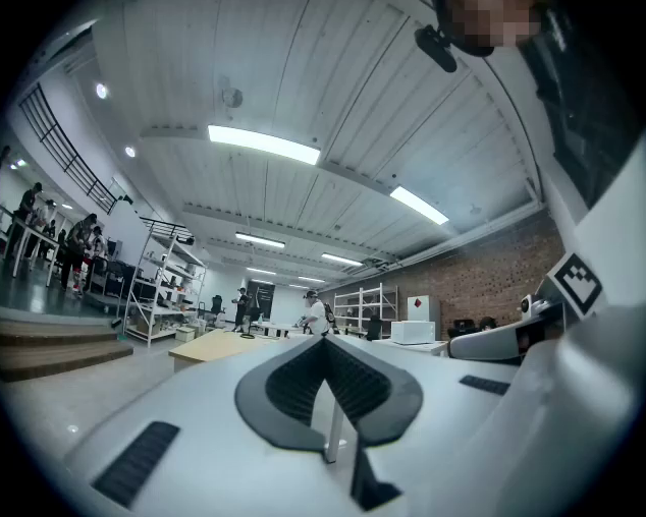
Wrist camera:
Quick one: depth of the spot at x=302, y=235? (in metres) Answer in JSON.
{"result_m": 3.693}
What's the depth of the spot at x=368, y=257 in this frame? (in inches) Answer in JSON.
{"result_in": 192.4}
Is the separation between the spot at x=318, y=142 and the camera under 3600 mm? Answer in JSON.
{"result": true}
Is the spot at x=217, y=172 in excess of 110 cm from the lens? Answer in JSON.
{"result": true}
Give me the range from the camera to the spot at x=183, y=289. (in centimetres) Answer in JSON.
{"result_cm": 285.2}
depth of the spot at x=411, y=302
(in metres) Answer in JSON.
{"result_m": 3.164}
